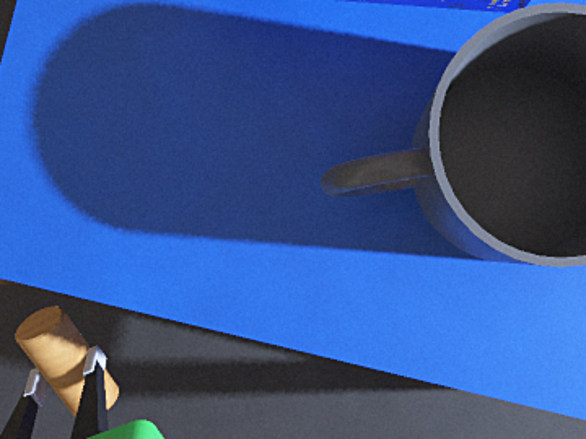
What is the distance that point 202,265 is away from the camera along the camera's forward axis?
396mm

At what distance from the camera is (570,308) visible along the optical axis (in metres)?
0.386

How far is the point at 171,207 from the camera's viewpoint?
39.8 cm

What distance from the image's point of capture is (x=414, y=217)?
39.1 cm

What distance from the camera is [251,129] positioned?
0.397 m

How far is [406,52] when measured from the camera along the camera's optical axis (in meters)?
0.394

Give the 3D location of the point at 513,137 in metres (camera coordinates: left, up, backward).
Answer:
(-0.092, 0.034, -0.386)

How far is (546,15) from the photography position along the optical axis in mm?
299

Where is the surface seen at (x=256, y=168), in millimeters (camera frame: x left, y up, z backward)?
(15, 21, -396)

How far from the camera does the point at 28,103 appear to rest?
403mm

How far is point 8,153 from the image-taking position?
40.2cm
